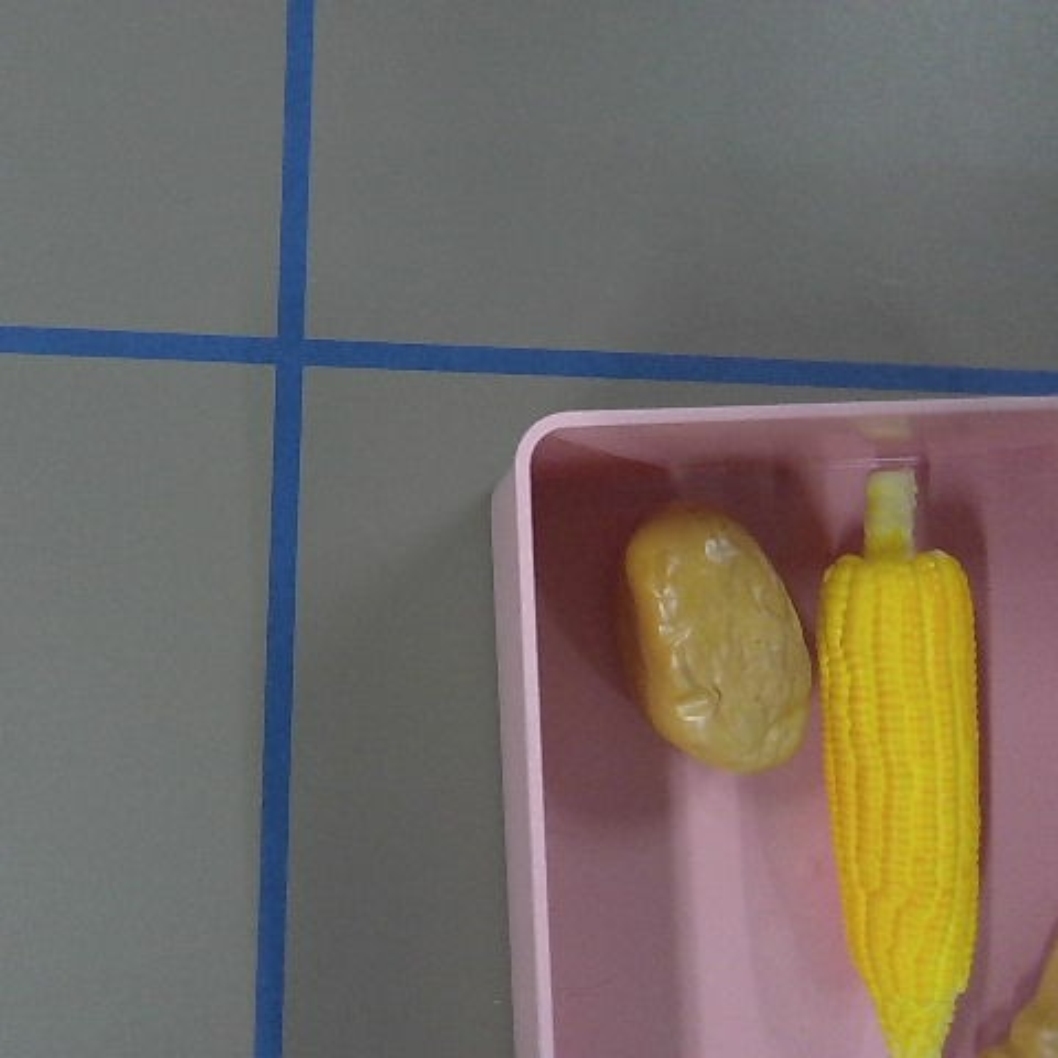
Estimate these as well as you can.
Q: How broad is the brown potato at <708, 622>?
A: 6 centimetres, roughly.
Q: Compute the depth of the brown potato at <708, 622> in camera coordinates.
A: Looks like 34 centimetres.
Q: What does the brown potato at <708, 622> measure lengthwise?
A: Best guess, 9 centimetres.
